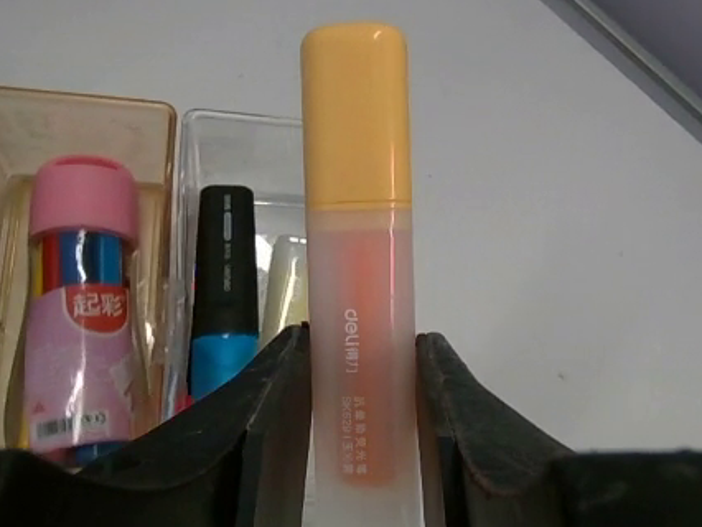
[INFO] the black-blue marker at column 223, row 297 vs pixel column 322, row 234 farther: the black-blue marker at column 223, row 297
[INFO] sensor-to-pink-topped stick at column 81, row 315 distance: 24 cm
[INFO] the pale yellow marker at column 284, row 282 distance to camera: 30 cm
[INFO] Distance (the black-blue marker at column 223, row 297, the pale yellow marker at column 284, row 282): 4 cm
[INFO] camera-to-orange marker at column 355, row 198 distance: 14 cm
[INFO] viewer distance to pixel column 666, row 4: 42 cm
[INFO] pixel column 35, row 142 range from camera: 27 cm
